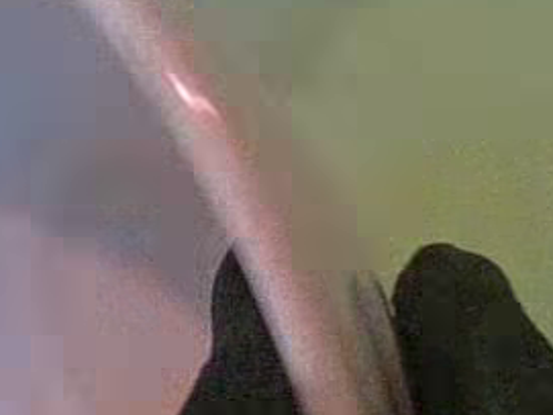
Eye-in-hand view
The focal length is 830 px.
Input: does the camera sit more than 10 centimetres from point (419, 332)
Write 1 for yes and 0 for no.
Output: 0
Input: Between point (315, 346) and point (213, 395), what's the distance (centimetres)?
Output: 0.9
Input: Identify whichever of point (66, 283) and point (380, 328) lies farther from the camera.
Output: point (66, 283)
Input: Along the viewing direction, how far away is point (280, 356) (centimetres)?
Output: 6.6
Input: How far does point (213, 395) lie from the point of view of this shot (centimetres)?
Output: 6.6
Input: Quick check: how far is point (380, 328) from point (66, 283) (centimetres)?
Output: 10.8
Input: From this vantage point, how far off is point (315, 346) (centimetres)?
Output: 6.4
